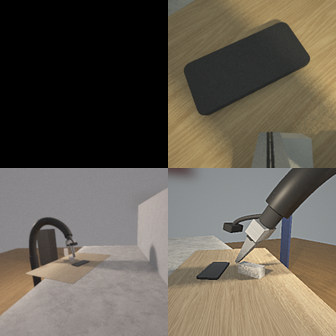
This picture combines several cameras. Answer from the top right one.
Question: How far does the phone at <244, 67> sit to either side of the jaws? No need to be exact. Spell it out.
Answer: three centimetres left

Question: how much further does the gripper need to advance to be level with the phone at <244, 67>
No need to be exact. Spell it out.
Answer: seven centimetres

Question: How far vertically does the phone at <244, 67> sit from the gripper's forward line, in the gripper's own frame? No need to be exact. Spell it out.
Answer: four centimetres up

